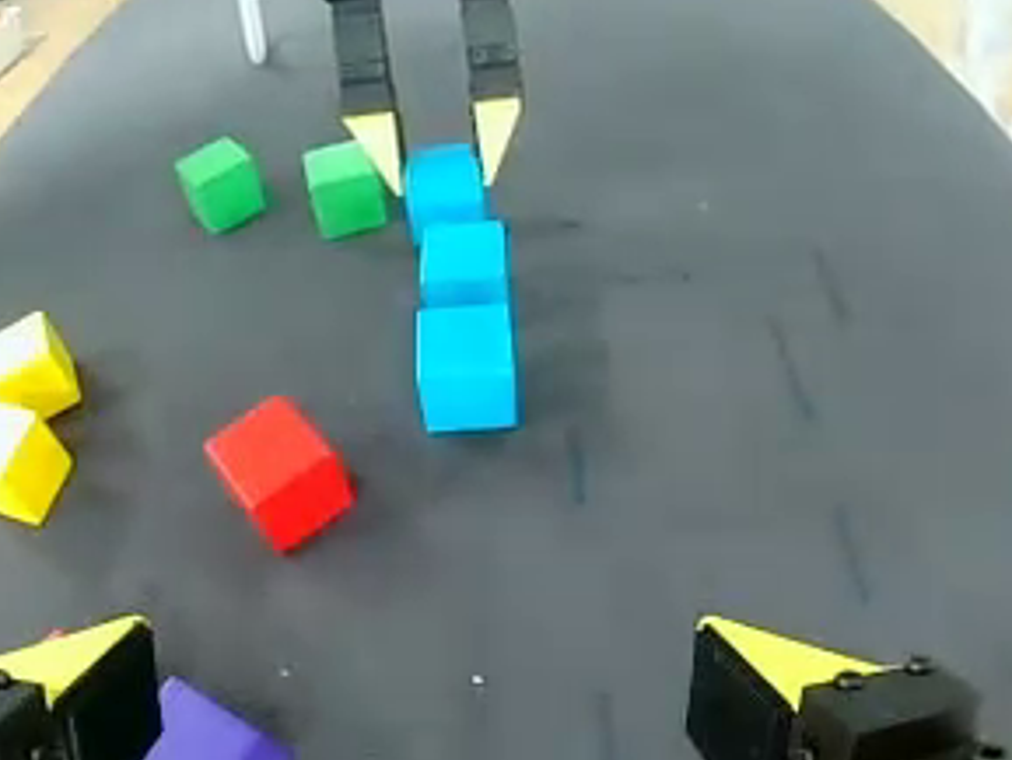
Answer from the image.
To wedge a folded napkin into the gap between the end yellow cube seen at (26,358) and the green cube seen at (222,176), which side of the green cube seen at (222,176) should it go against, from the camera's view: right or left?
A: left B: right
Answer: A
If the image were wrongly displayed as its mirror image, which way would one look from the end yellow cube seen at (26,358) to find the green cube seen at (222,176), right or left?
A: right B: left
Answer: B
